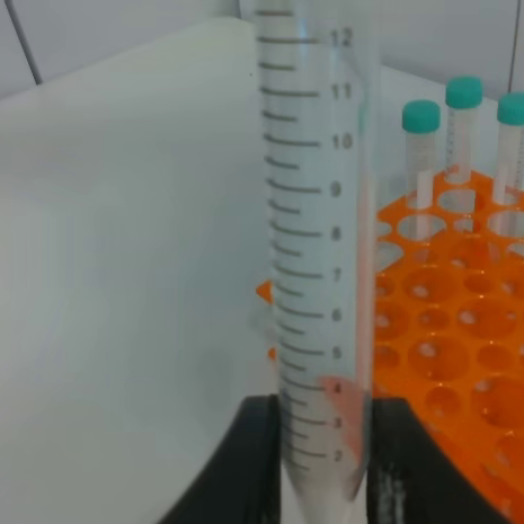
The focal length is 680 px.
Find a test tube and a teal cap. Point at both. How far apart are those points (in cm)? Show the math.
Test tube: pixel (463, 92), depth ~ 38.4 cm
Teal cap: pixel (518, 106), depth ~ 36.2 cm
Offset in the image plane ~ 2.7 cm
Depth offset = 38.4 - 36.2 = 2.2 cm
Total distance = sqrt(offset in the image plane**2 + depth offset**2) = sqrt(2.7**2 + 2.2**2) = 3.5 cm
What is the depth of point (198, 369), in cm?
40.0
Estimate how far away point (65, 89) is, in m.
0.709
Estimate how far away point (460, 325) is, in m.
0.337
